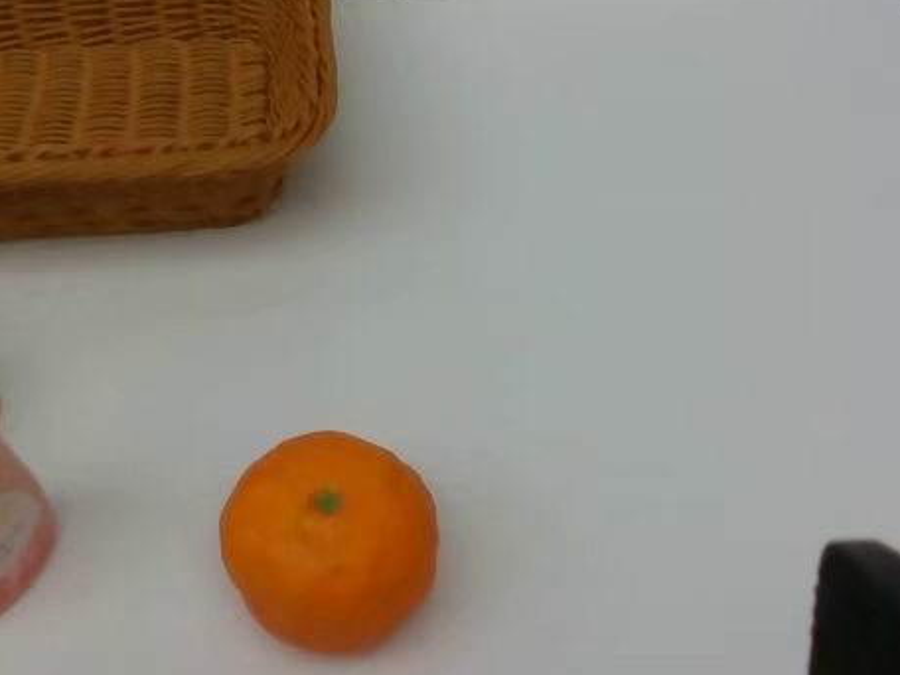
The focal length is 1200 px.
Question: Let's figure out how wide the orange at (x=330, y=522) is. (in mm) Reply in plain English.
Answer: The physical width of the orange at (x=330, y=522) comes out to 70 millimetres.

